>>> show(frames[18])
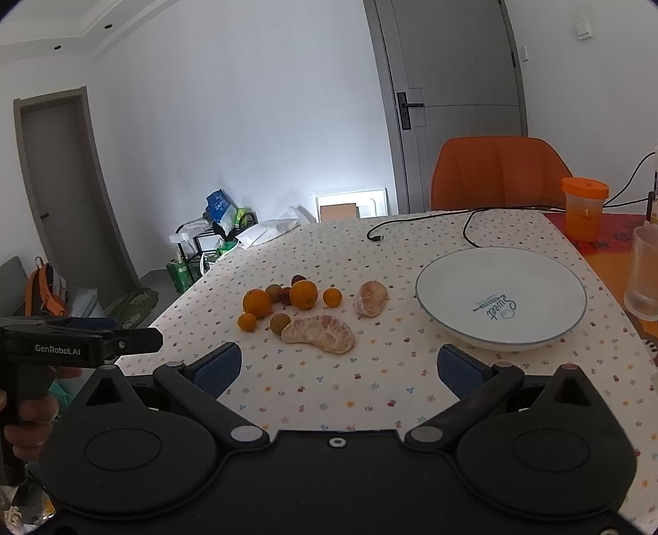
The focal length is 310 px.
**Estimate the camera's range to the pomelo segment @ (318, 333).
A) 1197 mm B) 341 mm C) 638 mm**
B

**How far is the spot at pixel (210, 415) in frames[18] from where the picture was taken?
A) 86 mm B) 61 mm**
B

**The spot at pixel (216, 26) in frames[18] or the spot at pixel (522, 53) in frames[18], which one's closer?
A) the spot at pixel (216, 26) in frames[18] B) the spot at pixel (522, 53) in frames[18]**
B

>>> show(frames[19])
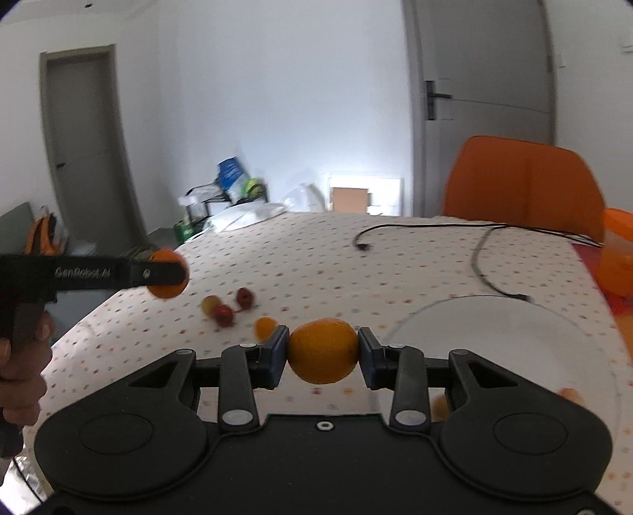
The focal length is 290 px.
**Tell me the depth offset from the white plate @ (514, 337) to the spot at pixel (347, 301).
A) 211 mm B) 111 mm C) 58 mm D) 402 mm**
B

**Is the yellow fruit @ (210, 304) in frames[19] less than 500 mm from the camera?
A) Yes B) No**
A

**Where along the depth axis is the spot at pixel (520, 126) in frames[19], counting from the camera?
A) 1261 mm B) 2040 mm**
A

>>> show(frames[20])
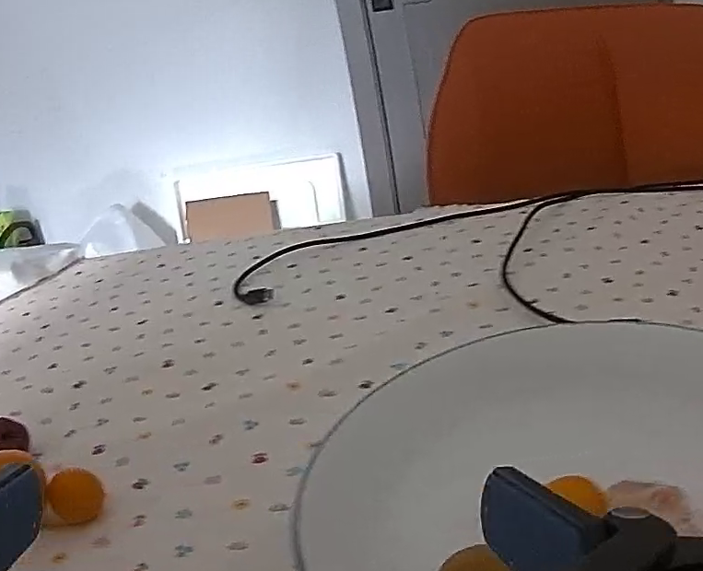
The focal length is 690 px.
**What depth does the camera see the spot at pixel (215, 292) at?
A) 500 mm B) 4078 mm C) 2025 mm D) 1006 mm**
A

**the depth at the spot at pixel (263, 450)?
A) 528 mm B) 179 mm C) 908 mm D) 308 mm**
D

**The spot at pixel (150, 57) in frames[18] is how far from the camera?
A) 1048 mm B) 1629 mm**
B

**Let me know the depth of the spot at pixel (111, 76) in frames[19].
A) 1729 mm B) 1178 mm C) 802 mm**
A

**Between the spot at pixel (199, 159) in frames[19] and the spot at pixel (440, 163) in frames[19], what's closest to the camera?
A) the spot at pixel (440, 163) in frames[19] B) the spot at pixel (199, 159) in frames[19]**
A

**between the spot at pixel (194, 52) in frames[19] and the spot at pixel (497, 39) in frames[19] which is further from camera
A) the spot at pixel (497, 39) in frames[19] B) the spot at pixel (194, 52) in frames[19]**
B

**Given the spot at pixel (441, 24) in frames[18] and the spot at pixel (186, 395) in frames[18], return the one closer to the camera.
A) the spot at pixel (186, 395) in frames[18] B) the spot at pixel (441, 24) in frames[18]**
A

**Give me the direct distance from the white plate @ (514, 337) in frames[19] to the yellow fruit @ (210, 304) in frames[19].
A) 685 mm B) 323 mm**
B

